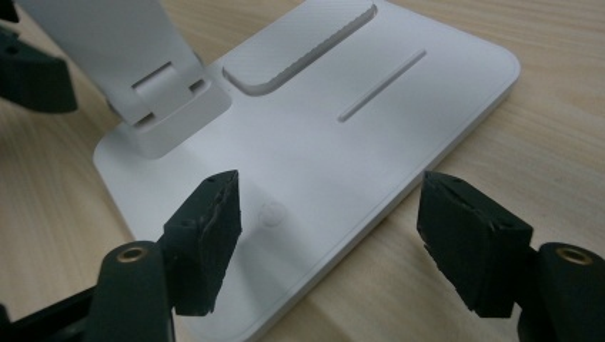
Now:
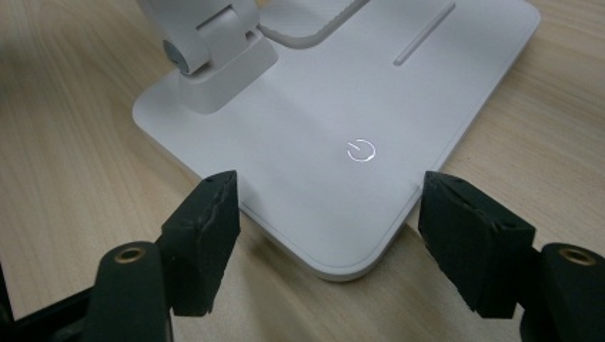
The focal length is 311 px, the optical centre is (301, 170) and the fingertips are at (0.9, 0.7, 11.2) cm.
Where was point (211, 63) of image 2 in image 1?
[154, 114]
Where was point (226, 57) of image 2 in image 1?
[169, 109]
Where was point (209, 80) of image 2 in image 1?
[153, 129]
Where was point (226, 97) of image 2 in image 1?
[173, 143]
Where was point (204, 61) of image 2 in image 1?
[146, 114]
